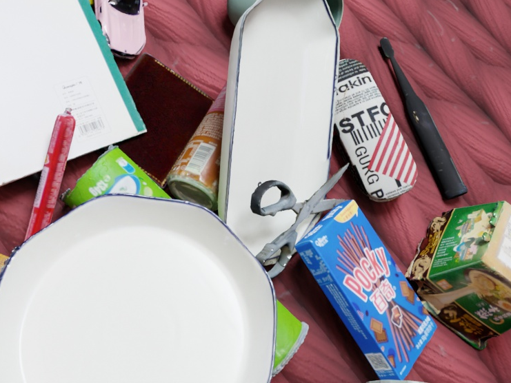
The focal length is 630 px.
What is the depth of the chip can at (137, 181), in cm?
55.6
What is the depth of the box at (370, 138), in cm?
70.5
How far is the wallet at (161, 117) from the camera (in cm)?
63.5
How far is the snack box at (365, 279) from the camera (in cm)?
61.3
